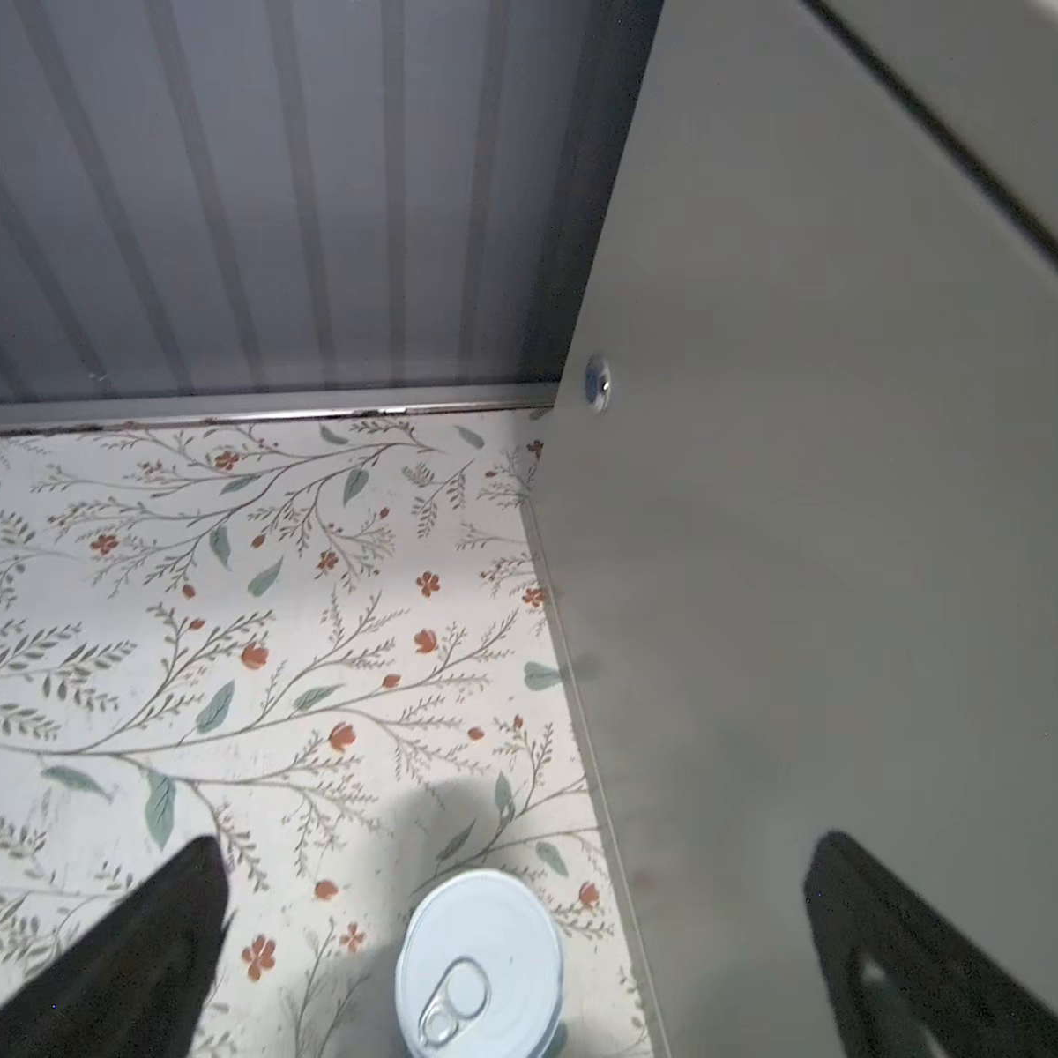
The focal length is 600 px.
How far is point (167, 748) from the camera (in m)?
0.338
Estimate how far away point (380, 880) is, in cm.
32.3
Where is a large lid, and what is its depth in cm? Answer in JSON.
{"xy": [477, 989], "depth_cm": 25.8}
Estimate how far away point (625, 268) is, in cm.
25.2
